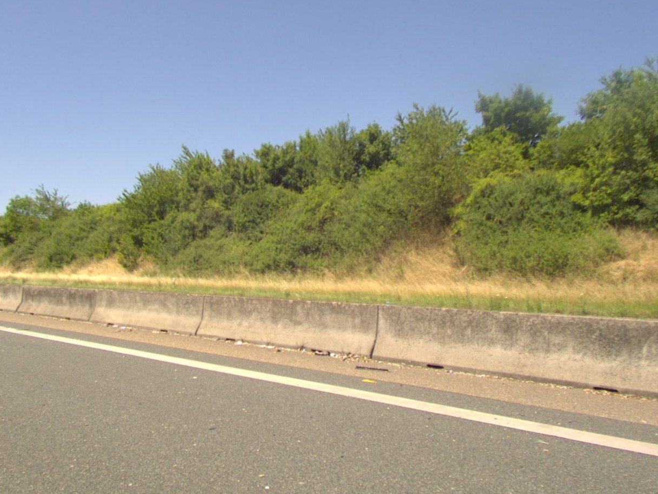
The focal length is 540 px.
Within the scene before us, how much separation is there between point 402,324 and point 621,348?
2687 millimetres

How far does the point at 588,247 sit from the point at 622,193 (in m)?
3.91

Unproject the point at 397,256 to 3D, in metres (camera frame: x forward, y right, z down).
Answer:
(33.88, 4.11, 0.57)

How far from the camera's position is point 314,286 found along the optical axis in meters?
30.7

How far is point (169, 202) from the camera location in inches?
1960

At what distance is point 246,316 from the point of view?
386 inches

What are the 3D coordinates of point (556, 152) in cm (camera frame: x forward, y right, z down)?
(3666, 1444, -583)

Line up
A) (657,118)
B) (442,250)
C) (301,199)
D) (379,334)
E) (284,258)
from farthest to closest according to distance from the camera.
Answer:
(301,199), (284,258), (442,250), (657,118), (379,334)

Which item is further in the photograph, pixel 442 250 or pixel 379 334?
pixel 442 250

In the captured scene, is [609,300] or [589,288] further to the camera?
[589,288]

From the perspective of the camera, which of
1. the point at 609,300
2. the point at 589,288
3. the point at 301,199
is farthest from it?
the point at 301,199

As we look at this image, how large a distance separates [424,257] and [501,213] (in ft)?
16.0

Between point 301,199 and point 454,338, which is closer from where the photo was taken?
point 454,338

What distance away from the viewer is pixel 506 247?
30253 mm

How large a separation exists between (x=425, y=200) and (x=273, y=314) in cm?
3013

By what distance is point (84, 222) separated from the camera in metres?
56.6

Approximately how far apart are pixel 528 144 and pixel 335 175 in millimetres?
14312

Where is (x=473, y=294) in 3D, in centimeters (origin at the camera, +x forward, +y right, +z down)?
(2614, 663, 216)

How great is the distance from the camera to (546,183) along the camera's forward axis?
30450mm

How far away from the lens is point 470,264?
30578 millimetres

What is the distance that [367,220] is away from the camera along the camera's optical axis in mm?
35964

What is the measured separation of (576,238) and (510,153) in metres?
9.00

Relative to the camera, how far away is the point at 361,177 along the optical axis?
4372cm
